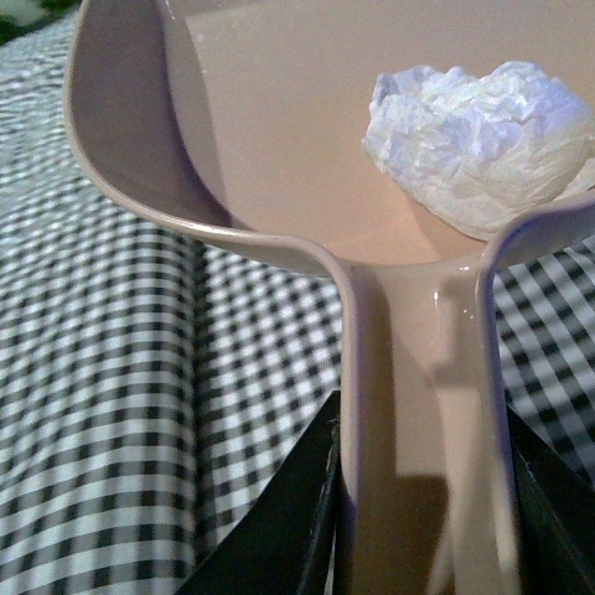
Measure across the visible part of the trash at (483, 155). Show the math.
Physical span ≈ 5.2 cm
Edges: (435, 215), (548, 77)
Span in pixels = sqrt((548 - 435)^2 + (215 - 77)^2) = 178 px
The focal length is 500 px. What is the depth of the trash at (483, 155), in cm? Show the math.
Distance = focal length * physical span / span in pixels = 500 * 5.2 / 178 = 14.6 cm
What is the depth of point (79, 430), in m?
0.327
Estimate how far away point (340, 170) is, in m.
0.187
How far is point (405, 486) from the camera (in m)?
0.087
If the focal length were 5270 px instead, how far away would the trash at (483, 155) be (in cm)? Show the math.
Distance = focal length * physical span / span in pixels = 5270 * 5.2 / 178 = 154.0 cm
